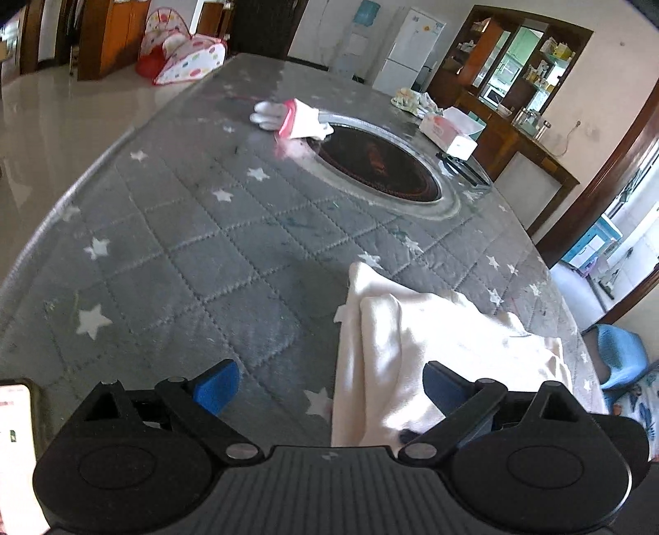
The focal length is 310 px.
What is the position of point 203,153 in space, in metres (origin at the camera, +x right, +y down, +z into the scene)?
(-0.145, -0.153, 0.300)

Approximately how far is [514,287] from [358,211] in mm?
235

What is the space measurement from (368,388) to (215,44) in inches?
116.36

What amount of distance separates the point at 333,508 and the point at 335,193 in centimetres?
32.3

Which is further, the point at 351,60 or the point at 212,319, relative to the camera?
the point at 351,60

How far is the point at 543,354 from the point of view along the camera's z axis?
260 mm

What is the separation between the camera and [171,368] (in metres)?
0.159

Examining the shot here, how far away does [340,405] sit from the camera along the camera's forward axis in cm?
17.5

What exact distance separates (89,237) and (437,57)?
459.8cm

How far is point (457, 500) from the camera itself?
0.044 m

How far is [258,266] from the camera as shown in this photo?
230 mm

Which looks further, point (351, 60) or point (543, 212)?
point (351, 60)

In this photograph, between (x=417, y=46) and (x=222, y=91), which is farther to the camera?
(x=417, y=46)

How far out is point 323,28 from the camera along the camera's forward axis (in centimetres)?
291.5

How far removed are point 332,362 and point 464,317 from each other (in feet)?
0.406

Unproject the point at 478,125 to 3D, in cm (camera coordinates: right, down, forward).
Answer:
(34.6, -38.8, 58.7)

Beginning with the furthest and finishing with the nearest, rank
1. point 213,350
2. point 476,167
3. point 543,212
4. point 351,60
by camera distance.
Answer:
point 351,60
point 543,212
point 476,167
point 213,350

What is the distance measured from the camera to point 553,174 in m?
1.523

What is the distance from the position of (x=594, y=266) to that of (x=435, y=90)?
3058 millimetres

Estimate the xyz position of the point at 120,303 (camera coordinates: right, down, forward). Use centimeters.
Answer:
(-13.9, 1.0, 16.8)

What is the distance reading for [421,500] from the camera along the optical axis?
45mm

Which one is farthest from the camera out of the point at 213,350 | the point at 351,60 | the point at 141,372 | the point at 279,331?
the point at 351,60

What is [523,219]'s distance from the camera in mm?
2073
